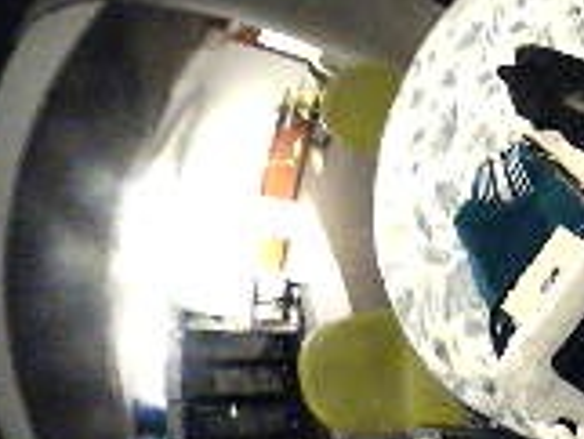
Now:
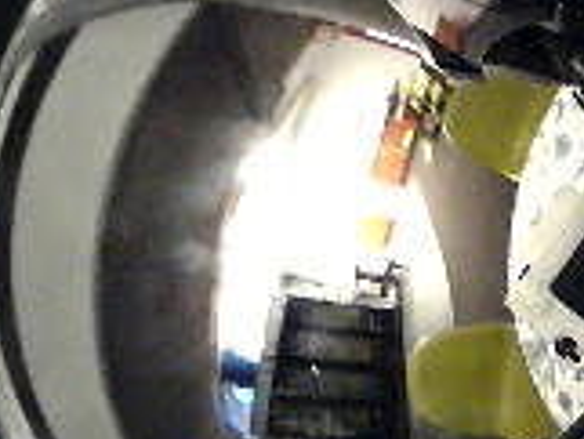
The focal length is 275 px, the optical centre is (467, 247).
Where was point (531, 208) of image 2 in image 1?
[389, 164]
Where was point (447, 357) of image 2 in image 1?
[334, 352]
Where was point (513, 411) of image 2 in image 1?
[412, 407]
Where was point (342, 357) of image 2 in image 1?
[251, 390]
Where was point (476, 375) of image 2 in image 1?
[372, 368]
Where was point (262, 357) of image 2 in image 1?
[170, 400]
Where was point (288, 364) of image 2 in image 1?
[196, 405]
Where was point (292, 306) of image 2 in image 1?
[191, 342]
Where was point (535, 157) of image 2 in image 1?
[393, 117]
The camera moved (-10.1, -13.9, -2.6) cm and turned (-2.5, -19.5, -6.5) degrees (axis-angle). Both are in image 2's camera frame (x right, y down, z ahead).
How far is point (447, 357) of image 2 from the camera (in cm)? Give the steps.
Same point in image 1: (334, 352)
Lens distortion: too large to triangulate
Depth ≈ 104.5 cm
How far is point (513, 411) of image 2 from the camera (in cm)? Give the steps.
Same point in image 1: (412, 407)
Lens distortion: too large to triangulate
Depth ≈ 102.6 cm
